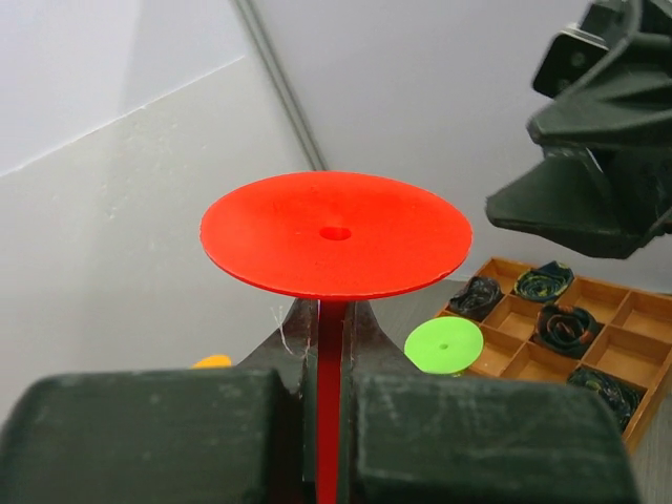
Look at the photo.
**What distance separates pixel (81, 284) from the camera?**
~0.632 meters

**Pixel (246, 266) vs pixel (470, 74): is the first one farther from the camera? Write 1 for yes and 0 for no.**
0

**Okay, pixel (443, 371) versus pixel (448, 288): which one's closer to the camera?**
Pixel (443, 371)

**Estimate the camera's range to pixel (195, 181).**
~0.768 meters

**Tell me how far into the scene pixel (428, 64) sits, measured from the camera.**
~0.704 meters

